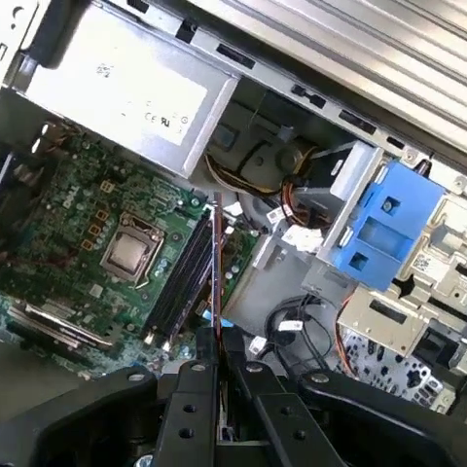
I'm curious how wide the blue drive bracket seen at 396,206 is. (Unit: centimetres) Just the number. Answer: 4.4
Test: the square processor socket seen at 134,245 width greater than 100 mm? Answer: Nope.
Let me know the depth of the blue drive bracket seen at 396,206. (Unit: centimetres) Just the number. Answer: 26.1
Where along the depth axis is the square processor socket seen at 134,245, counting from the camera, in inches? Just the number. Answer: 16.4
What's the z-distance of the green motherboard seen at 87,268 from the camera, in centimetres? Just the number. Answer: 42.6
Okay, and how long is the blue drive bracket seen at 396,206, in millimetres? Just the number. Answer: 81
